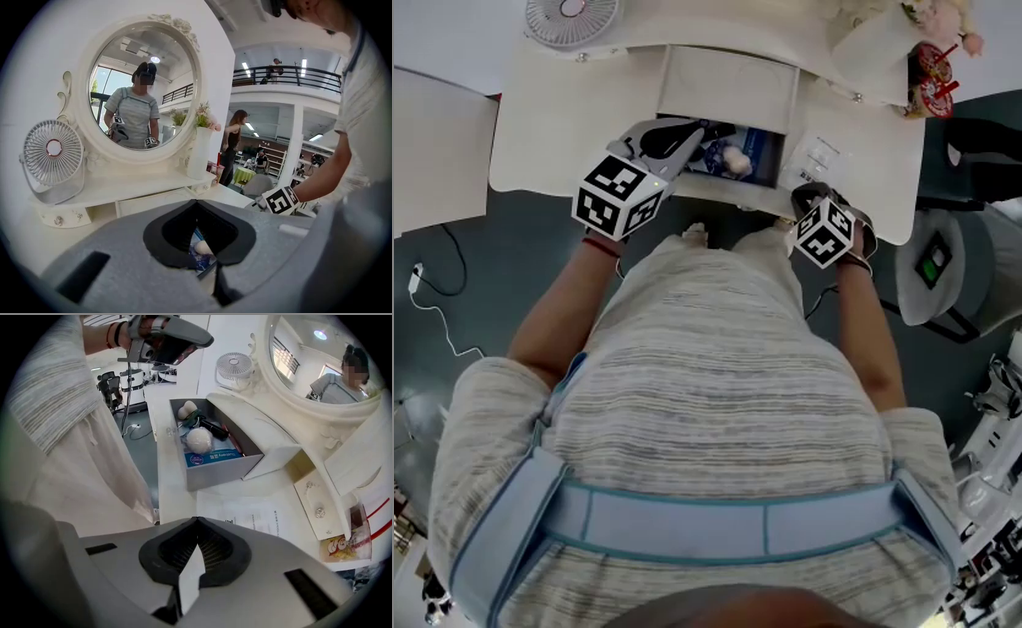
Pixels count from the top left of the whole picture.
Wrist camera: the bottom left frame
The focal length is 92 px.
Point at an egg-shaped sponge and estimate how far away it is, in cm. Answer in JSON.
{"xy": [187, 408], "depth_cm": 21.4}
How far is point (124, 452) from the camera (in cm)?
22.8
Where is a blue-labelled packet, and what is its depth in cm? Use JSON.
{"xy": [210, 457], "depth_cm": 16.9}
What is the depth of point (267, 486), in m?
0.156
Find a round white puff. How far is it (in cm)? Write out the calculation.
Location: (199, 439)
Opposite edges: (185, 441), (213, 441)
Apparent size = 213 - 185 = 28 px
Real size ≈ 4.5 cm
Distance = focal length * real size / apparent size = 92 * 4.5 / 28 = 14.8 cm
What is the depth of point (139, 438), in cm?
132.8
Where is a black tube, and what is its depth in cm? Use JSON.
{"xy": [213, 427], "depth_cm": 19.5}
